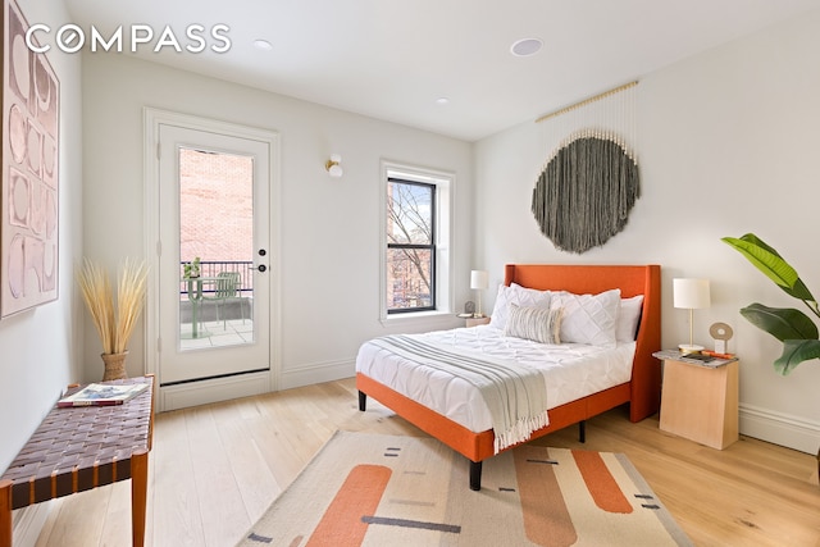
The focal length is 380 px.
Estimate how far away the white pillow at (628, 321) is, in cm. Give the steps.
Edge pixels: (632, 297), (624, 343)
Real size ≈ 38.5 cm
Apparent size = √((632 - 624)² + (343 - 297)²) = 47 px
Depth = focal length · real size / apparent size = 380 · 38.5 / 47 = 311.3 cm
